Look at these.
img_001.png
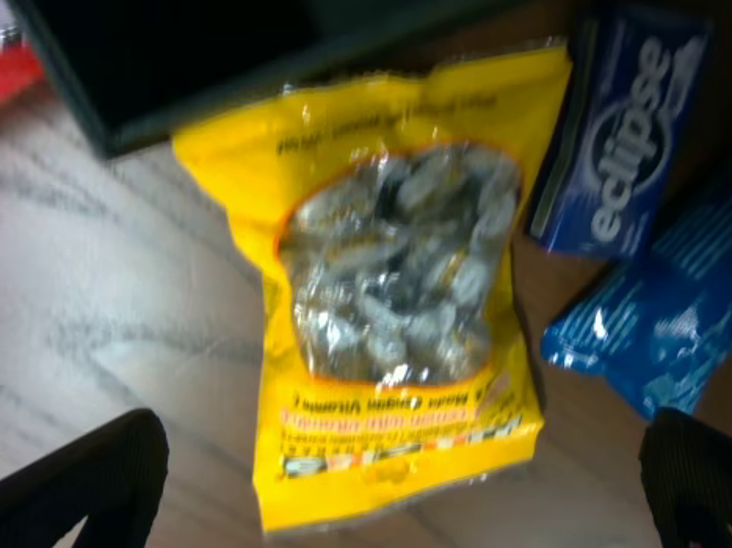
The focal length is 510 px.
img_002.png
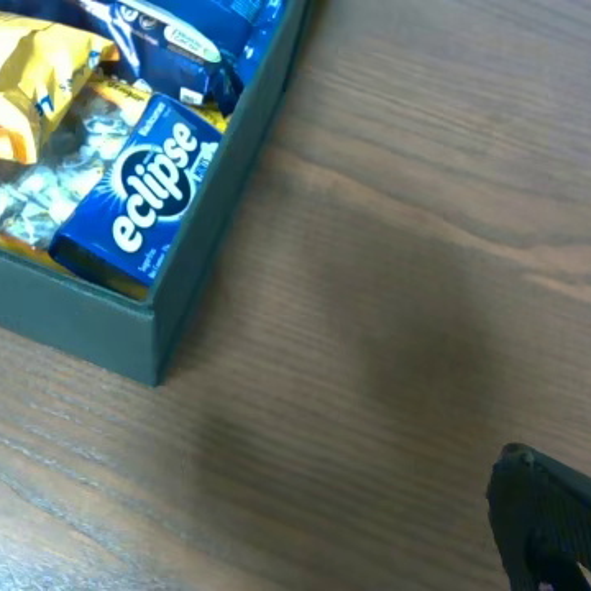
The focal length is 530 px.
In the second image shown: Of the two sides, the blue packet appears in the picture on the left.
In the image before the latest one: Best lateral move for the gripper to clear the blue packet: left.
